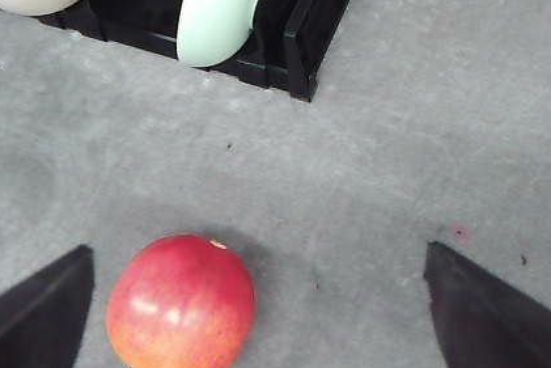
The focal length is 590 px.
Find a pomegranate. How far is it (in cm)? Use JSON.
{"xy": [178, 313], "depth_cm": 29.7}
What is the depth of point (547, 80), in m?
0.392
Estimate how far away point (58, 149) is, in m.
0.438
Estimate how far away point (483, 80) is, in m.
0.400
